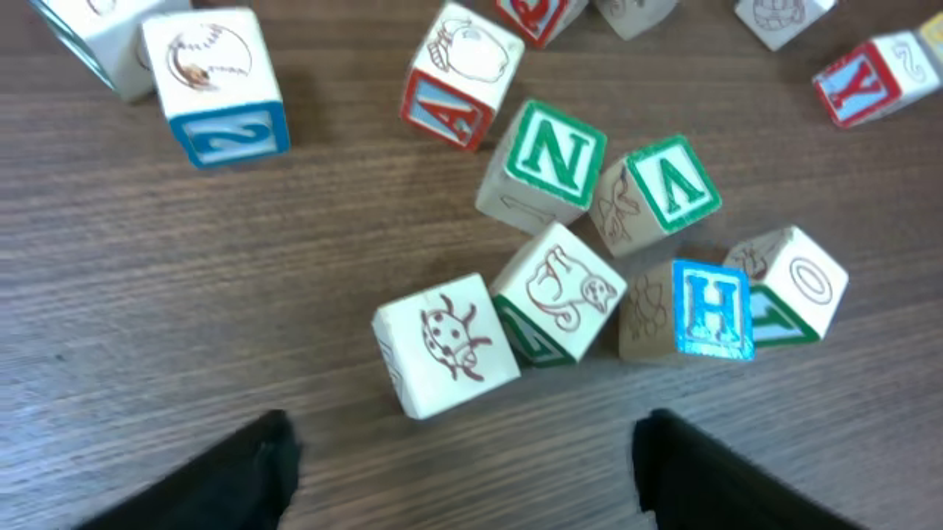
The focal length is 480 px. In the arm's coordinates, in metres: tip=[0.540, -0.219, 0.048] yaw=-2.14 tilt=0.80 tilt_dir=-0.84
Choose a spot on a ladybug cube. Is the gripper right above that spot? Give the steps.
Ladybug cube: at (447, 346)
Spot straight below the gripper: (421, 428)
Error right in the picture: about 0.000 m
Error up in the picture: about 0.020 m
Picture right, in the arm's axes = (cos(yaw), sin(yaw)) = (cos(-2.14), sin(-2.14)) = (-0.539, -0.842)
Picture up, in the arm's axes = (-sin(yaw), cos(yaw)) = (0.842, -0.539)
Move = error right * picture right + error up * picture up = 0.000 * (-0.539, -0.842) + 0.020 * (0.842, -0.539) = (0.017, -0.011) m
Target = tip + move = (0.540, -0.219) + (0.017, -0.011) = (0.557, -0.230) m
Length of the move = sqrt(0.017^2 + (-0.011)^2) = 0.02025 m
Lined up (within 0.02 m)? 0.02025 >= 0.02, so no
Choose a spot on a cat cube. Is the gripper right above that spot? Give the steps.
Cat cube: at (565, 287)
Spot straight below the gripper: (421, 428)
Error right in the picture: about 0.035 m
Error up in the picture: about 0.039 m
Picture right, in the arm's axes = (cos(yaw), sin(yaw)) = (cos(-2.14), sin(-2.14)) = (-0.539, -0.842)
Picture up, in the arm's axes = (-sin(yaw), cos(yaw)) = (0.842, -0.539)
Move = error right * picture right + error up * picture up = 0.035 * (-0.539, -0.842) + 0.039 * (0.842, -0.539) = (0.014, -0.050) m
Target = tip + move = (0.540, -0.219) + (0.014, -0.050) = (0.554, -0.269) m
Length of the move = sqrt(0.014^2 + (-0.050)^2) = 0.052 m
Lined up (within 0.02 m)? 0.052 >= 0.02, so no
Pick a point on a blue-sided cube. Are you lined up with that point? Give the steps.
Blue-sided cube: at (221, 84)
Spot straight below the gripper: (421, 428)
Error right in the picture: about -0.062 m
Error up in the picture: about 0.086 m
Picture right, in the arm's axes = (cos(yaw), sin(yaw)) = (cos(-2.14), sin(-2.14)) = (-0.539, -0.842)
Picture up, in the arm's axes = (-sin(yaw), cos(yaw)) = (0.842, -0.539)
Move = error right * picture right + error up * picture up = -0.062 * (-0.539, -0.842) + 0.086 * (0.842, -0.539) = (0.106, 0.006) m
Target = tip + move = (0.540, -0.219) + (0.106, 0.006) = (0.646, -0.213) m
Length of the move = sqrt(0.106^2 + 0.006^2) = 0.106 m
Lined up (within 0.02 m)? 0.106 >= 0.02, so no
